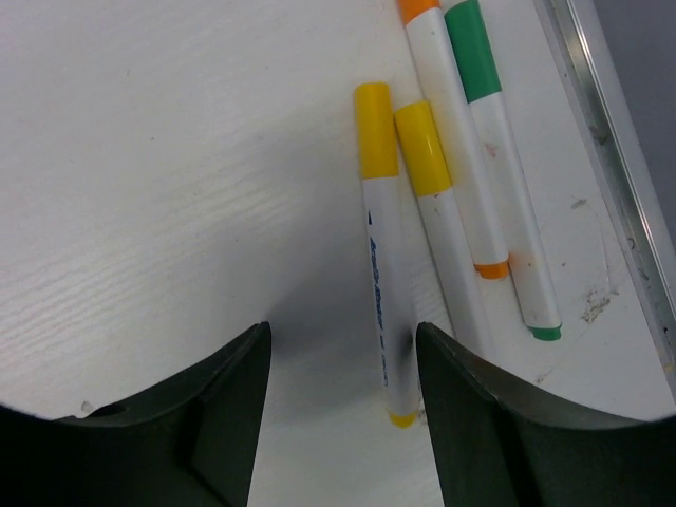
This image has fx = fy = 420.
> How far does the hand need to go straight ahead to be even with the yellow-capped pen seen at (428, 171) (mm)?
31
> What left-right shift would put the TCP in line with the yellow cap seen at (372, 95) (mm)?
right by 10
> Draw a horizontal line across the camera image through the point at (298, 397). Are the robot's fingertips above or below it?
above
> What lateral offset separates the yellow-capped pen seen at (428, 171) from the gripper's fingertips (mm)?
right by 29
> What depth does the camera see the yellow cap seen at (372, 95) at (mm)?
136
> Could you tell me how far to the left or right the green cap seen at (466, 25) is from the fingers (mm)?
right by 40
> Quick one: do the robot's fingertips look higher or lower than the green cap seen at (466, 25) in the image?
lower
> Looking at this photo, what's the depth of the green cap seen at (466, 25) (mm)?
133
